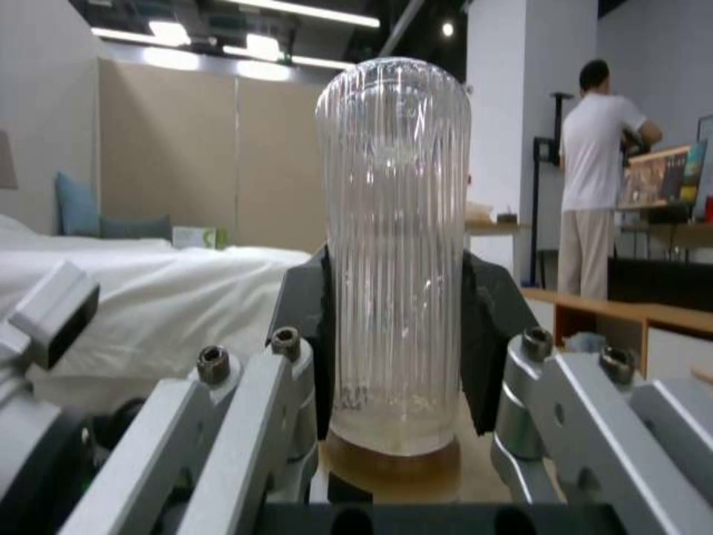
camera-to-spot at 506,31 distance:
4.18 m
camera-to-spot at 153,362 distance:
0.69 m
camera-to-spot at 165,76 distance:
3.27 m
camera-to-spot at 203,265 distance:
0.77 m
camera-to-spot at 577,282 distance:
2.69 m
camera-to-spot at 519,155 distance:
4.03 m
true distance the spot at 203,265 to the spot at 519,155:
4.02 m
